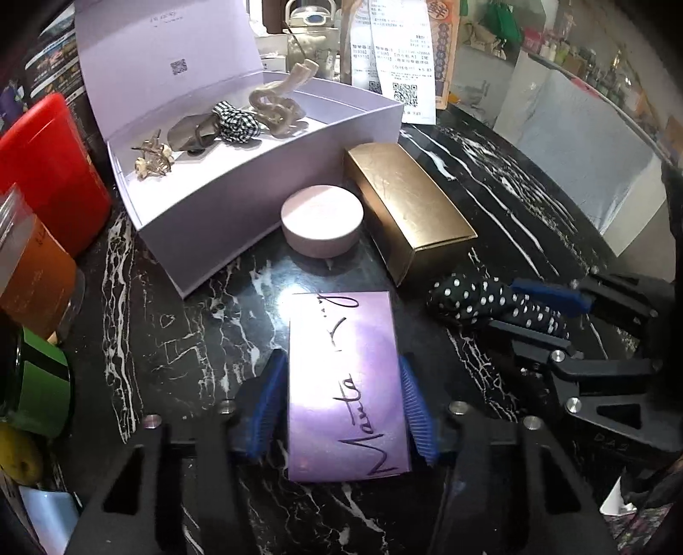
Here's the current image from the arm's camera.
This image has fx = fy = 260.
1. Estimate the distance from the camera to the gold carton at (406, 209). Roughly is fine. Tell me briefly.
It's about 13 cm away.
2. Camera-wise, pixel (479, 83) or pixel (302, 145), which is closer? Tell me briefly.
Pixel (302, 145), it seems.
3. Which one is more distant from the lens: the open lilac box at (239, 214) or the purple card box at (346, 384)? Tell me briefly.
The open lilac box is the farther one.
4. How far is the purple card box at (346, 384) away from the gold carton at (406, 209)? Roughly is fine. Tell me briefly.
I'd say 9 cm.
5. Work out how far pixel (421, 269) is from the camera's viewpoint. Roughly is fine. Tell me briefly.
About 14 cm from the camera.
6. I want to know how far pixel (324, 153) is from the camera. Roughly is fine. Tell me briefly.
The depth is 16 cm.
